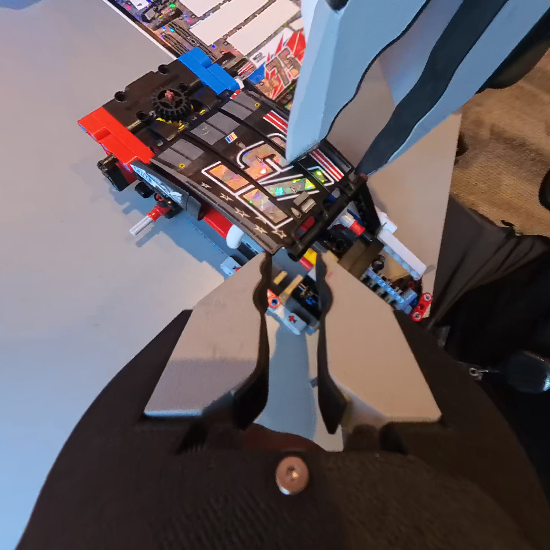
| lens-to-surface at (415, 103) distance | 0.128 metres |
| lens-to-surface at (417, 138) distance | 0.135 metres |
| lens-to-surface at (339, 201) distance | 0.154 metres |
